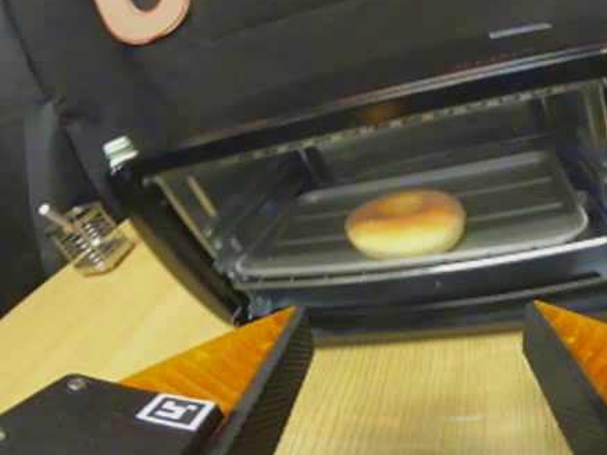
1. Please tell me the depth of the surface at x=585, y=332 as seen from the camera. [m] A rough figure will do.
Approximately 0.11m.
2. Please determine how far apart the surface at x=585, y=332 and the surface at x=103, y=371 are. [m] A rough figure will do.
Estimated: 0.45m.
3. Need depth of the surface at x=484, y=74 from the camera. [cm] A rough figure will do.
Around 17cm.
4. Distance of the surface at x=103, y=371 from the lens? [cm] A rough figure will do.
The camera is 42cm from the surface at x=103, y=371.
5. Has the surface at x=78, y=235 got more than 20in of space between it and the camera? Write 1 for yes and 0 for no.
1
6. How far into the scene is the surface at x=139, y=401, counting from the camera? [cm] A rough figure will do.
Somewhere near 9cm.
